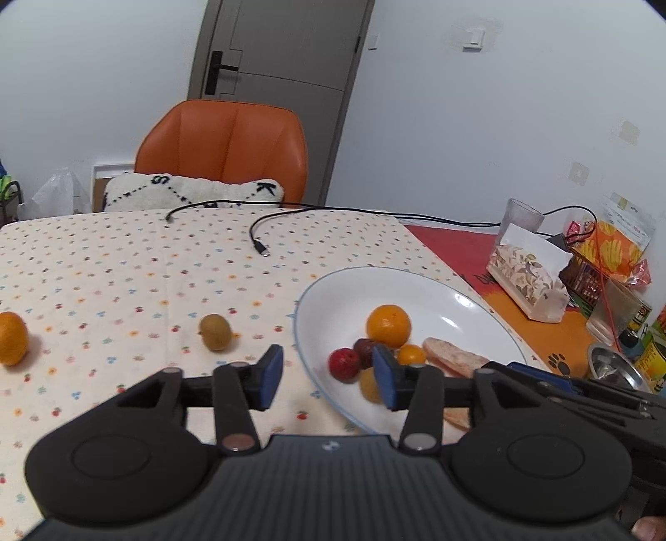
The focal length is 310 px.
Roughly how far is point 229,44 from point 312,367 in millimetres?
1617

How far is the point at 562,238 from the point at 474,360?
1.489 ft

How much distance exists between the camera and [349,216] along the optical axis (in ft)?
1.748

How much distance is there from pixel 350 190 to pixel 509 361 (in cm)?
149.0

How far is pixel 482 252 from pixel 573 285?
0.830 feet

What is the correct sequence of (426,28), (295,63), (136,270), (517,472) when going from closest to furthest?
1. (517,472)
2. (136,270)
3. (426,28)
4. (295,63)

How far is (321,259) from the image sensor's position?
1.250 ft

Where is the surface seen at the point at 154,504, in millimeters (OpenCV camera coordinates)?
(-31, 40, 37)

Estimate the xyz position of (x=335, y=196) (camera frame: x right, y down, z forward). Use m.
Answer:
(0.029, -0.480, 1.777)

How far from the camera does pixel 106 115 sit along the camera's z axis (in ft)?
3.524

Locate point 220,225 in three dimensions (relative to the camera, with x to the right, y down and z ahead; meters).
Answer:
(-0.153, -0.074, 0.408)

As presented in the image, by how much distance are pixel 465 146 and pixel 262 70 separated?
1079 millimetres

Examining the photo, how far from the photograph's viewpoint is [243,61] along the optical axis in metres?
1.230

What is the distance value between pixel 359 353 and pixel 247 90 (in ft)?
5.145

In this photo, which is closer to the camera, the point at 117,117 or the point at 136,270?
the point at 136,270

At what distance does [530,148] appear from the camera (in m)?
0.716

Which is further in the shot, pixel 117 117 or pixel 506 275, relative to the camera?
pixel 117 117

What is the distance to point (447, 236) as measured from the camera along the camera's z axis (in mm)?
583

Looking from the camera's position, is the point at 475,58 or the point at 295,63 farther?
the point at 295,63

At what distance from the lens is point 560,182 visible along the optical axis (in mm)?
644

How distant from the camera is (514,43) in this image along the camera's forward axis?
0.650 m

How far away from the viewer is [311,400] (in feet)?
0.678

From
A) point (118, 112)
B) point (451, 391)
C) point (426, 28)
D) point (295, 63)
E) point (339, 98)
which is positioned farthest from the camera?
point (339, 98)
